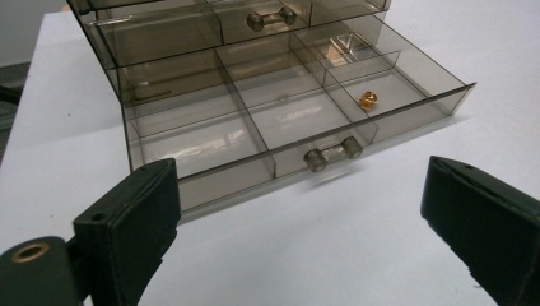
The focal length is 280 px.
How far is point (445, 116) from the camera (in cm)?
20.6
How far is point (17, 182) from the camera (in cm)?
16.7
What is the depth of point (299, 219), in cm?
15.5
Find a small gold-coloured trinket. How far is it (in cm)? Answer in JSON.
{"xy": [368, 98], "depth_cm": 20.7}
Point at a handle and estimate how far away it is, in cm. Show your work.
Location: (317, 157)
Opposite edges: (307, 163), (359, 144)
Apparent size = sqrt((359 - 307)^2 + (163 - 144)^2) = 55 px
True size ≈ 3.4 cm
Distance from the camera = focal length * true size / apparent size = 280 * 3.4 / 55 = 17.3 cm
